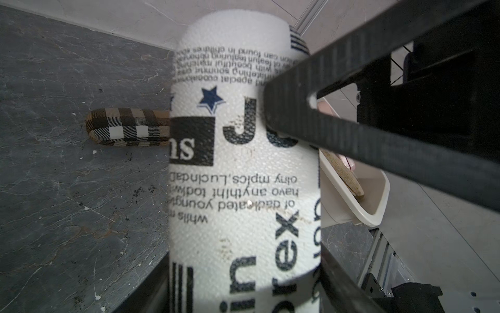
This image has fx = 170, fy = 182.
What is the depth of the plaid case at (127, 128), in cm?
25.9
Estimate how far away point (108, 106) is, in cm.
30.3
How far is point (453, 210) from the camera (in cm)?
48.4
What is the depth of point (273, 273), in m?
0.061
